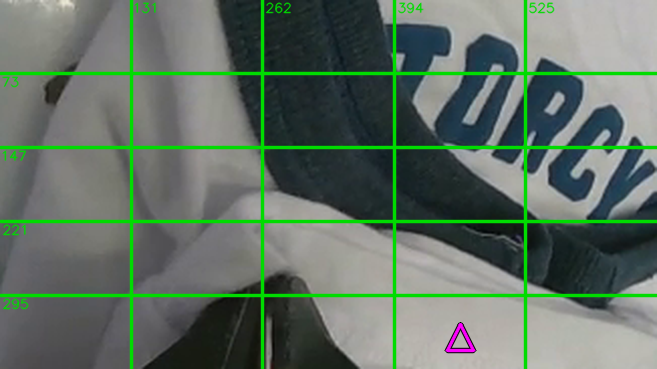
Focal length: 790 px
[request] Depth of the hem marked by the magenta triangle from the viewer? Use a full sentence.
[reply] The z-distance from the camera to the hem marked by the magenta triangle is 0.176 metres.
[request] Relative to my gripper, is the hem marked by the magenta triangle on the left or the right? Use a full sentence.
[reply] In this image, the hem marked by the magenta triangle sits on the gripper's right.
